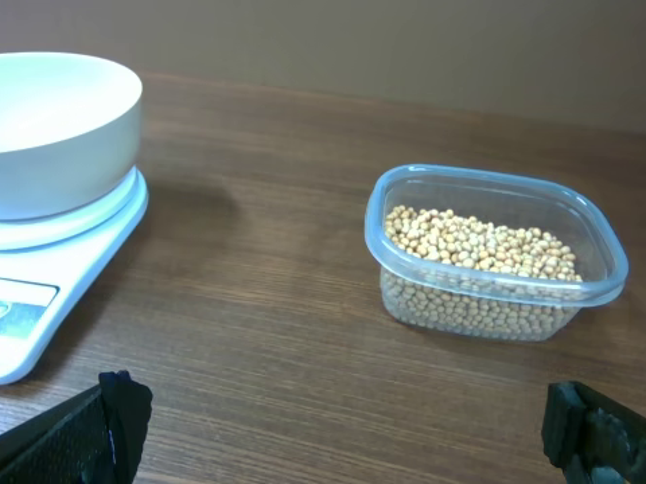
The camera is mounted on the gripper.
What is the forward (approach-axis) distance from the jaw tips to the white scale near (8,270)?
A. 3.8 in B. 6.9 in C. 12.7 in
B
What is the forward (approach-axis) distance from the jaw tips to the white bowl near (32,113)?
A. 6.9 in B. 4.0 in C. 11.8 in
C
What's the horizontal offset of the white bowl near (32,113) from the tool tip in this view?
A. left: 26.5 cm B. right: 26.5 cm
A
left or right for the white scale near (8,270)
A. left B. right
A
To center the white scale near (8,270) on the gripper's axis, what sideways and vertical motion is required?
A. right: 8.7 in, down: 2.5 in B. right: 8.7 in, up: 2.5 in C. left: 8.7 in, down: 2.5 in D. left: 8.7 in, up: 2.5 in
C
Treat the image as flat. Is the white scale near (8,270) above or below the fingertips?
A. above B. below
A
